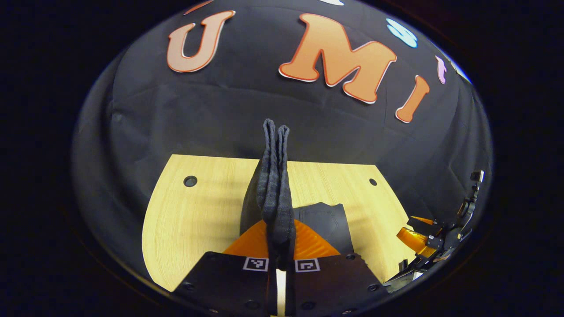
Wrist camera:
Prompt: How far is point <187, 77> from where the picture was taken?
a. 29.4 centimeters
b. 54.1 centimeters
Response: a

Prompt: Camera distance of point <272, 235>?
a. 10.6 centimeters
b. 2.7 centimeters
c. 5.3 centimeters
Response: a

Prompt: From the viewpoint of this shot, is point <166, 130> under 26 centimeters away?
a. No
b. Yes
Response: a

Prompt: How big is the depth gap between point <201, 161> and point <274, 71>?
a. 13.9 centimeters
b. 22.7 centimeters
Response: b

